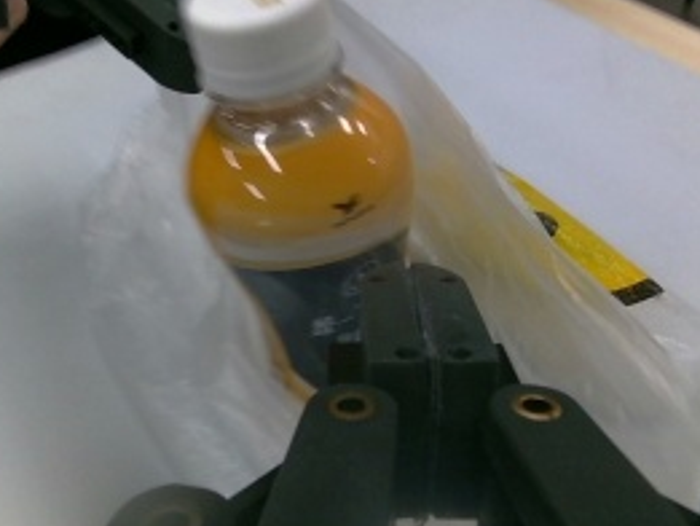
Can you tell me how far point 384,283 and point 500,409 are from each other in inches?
1.76

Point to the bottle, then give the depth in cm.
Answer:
(299, 167), 13.4 cm

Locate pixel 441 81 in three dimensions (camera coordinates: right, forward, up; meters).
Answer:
(0.060, 0.382, 0.118)

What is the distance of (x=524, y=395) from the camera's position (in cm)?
7.1

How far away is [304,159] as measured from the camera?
134 millimetres

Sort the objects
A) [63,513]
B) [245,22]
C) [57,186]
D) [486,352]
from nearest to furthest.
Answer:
[486,352]
[245,22]
[63,513]
[57,186]

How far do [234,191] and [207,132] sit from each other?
19 millimetres

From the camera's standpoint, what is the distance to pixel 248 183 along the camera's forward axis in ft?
0.451

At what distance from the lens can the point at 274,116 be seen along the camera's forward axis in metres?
0.131

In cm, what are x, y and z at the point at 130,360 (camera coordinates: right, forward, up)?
(-10.0, 26.4, -4.5)

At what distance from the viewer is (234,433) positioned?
23.0cm

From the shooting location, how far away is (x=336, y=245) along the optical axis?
143 millimetres

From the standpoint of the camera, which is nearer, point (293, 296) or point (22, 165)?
point (293, 296)

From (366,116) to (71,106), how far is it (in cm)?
35.1

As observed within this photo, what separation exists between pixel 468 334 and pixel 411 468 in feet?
0.068

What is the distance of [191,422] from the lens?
23.8 centimetres

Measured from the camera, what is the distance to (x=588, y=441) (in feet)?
0.205

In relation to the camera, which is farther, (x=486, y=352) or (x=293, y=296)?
(x=293, y=296)
